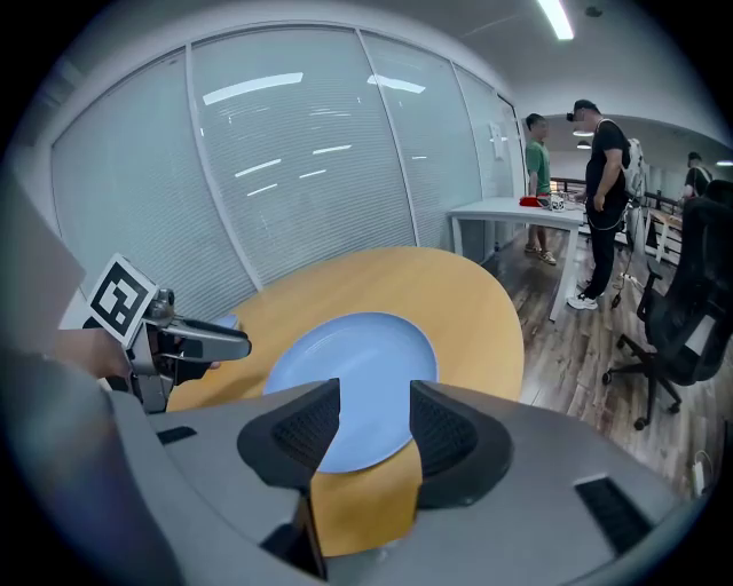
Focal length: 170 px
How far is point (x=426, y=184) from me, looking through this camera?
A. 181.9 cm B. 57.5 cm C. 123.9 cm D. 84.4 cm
C

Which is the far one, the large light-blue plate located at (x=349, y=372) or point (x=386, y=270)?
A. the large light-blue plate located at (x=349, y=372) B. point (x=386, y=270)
B

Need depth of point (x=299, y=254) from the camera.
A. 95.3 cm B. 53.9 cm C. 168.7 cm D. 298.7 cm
A

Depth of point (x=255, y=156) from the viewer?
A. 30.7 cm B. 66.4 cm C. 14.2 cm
B

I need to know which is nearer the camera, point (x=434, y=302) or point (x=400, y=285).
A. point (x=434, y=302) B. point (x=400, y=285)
A

